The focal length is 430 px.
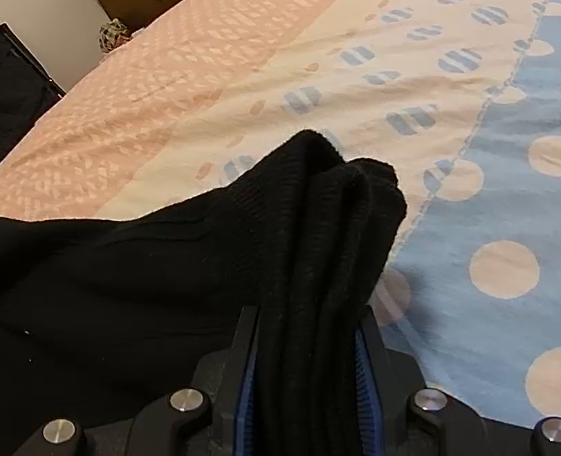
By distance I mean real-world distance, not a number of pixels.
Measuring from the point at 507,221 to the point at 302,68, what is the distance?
0.689 ft

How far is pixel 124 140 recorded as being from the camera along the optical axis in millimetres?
354

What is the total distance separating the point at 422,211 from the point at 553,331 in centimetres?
8.4

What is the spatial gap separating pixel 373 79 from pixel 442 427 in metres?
0.247

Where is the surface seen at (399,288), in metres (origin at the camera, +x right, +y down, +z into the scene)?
(0.050, 0.026, 0.174)

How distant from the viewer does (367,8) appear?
1.150 feet

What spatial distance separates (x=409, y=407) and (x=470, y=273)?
0.105 metres

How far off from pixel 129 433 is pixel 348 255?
0.069 m

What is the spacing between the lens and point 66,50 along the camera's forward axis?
1749 millimetres

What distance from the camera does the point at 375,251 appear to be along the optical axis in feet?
0.378

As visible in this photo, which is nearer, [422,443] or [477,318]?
[422,443]

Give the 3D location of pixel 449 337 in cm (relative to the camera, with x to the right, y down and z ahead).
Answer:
(6.5, 4.3, 15.1)

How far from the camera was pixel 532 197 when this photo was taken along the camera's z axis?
170mm

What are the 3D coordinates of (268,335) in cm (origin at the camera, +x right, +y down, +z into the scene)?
(-0.3, 2.6, 10.0)

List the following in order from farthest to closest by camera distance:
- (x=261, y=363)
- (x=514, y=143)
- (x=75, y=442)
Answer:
(x=514, y=143) → (x=261, y=363) → (x=75, y=442)

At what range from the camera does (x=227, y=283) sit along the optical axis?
14.7 cm

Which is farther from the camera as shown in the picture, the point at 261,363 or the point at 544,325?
the point at 544,325

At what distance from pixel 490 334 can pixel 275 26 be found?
363 millimetres

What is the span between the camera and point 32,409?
172 millimetres

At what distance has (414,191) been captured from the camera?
0.201 metres

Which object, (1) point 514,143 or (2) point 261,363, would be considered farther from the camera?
(1) point 514,143

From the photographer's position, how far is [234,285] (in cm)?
14.5

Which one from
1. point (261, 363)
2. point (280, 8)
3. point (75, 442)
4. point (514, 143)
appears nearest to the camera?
point (75, 442)
